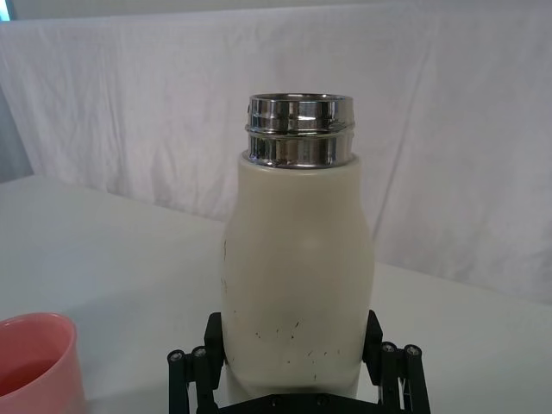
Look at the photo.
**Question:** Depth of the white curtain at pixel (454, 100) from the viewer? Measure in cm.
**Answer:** Approx. 39.8 centimetres.

